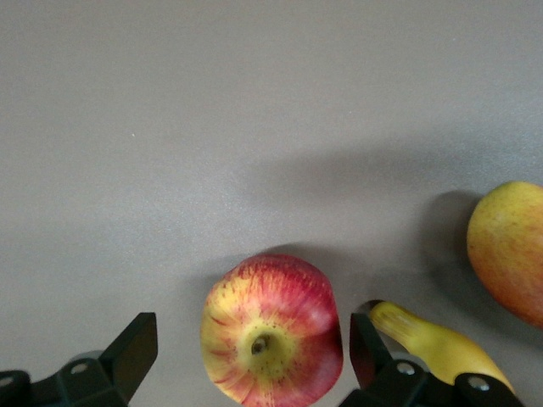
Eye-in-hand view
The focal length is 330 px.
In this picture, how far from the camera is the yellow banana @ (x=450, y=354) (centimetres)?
Looks like 16.7 cm.
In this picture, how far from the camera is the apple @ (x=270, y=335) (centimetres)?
Looks like 14.1 cm.
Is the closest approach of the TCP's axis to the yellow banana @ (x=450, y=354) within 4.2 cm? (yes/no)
No
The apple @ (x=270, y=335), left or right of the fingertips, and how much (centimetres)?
0.9 cm to the right.
